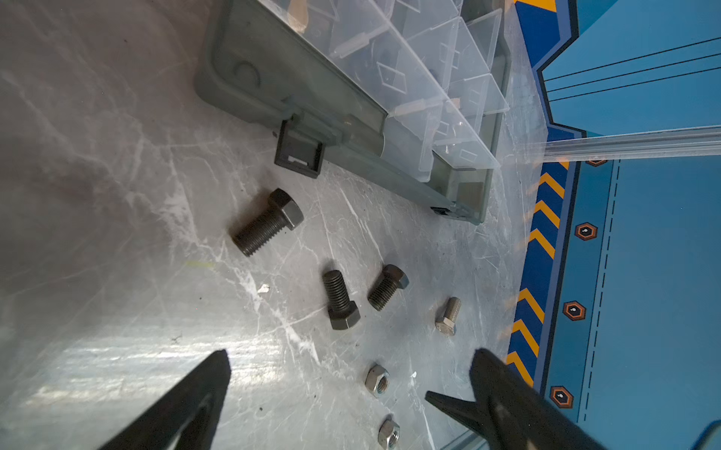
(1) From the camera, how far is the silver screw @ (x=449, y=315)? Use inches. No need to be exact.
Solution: 14 inches
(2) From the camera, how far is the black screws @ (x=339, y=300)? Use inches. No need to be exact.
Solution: 8 inches
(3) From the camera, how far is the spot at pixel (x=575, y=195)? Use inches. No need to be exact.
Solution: 27 inches
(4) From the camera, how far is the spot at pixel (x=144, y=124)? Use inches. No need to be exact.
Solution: 5 inches
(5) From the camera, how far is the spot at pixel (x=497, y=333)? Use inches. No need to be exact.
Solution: 22 inches
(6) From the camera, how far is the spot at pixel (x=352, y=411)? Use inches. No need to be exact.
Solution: 10 inches
